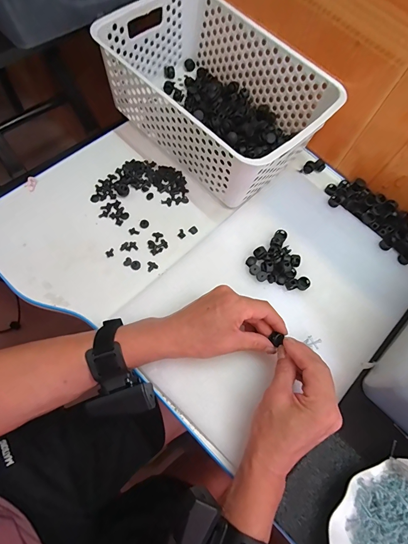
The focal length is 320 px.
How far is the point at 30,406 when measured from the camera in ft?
1.028

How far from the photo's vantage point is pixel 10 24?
408 mm

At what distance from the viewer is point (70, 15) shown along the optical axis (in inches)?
17.52

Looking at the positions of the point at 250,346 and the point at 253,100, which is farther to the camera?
the point at 253,100

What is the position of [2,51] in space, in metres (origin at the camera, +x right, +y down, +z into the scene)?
(-0.257, -0.279, 0.425)

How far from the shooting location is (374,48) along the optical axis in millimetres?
416

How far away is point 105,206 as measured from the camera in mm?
467

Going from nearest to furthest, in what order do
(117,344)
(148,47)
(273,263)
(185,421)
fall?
(117,344) < (185,421) < (273,263) < (148,47)

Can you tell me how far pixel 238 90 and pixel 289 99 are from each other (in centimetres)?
9.3

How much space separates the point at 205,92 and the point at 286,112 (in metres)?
0.138

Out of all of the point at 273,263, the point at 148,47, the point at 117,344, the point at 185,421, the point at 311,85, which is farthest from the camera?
the point at 148,47

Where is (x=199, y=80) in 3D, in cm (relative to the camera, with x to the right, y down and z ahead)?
(-0.9, -32.5, 57.5)

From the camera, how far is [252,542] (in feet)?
0.915

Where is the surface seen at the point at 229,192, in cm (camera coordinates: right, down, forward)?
(3.6, -11.1, 46.5)

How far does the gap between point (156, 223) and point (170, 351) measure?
0.199 m

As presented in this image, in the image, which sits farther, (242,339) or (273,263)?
(273,263)

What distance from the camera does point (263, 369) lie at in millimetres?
393

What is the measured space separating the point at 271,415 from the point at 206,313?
0.390ft

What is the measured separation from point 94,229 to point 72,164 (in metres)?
0.117

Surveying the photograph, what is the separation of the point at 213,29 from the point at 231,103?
0.113m

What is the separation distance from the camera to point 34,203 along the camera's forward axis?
0.457 metres

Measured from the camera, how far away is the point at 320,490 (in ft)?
1.097

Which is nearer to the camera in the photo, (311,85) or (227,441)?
(227,441)
